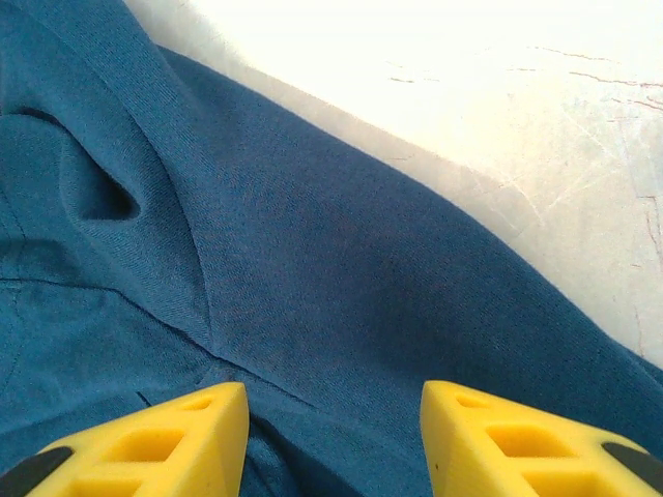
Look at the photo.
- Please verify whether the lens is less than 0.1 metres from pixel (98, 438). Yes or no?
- yes
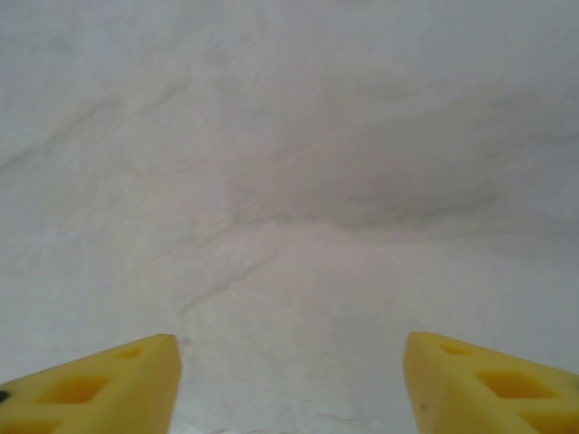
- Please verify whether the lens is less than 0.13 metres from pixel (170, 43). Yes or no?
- no
